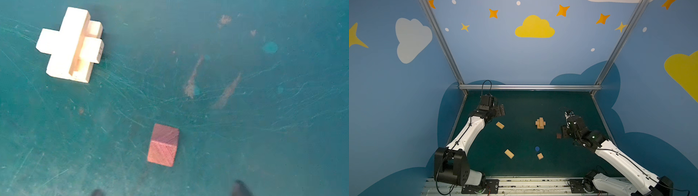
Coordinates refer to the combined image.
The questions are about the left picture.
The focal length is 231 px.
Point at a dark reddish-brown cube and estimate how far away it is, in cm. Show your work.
Location: (163, 144)
Edges: (149, 142), (177, 148)
Size in the image = sqrt((177 - 149)^2 + (148 - 142)^2) = 29 px
Actual size ≈ 3.0 cm
Distance from the camera = focal length * actual size / size in the image = 231 * 3.0 / 29 = 23.9 cm
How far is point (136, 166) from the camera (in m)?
0.26
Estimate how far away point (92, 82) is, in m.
0.29
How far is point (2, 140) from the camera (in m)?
0.27
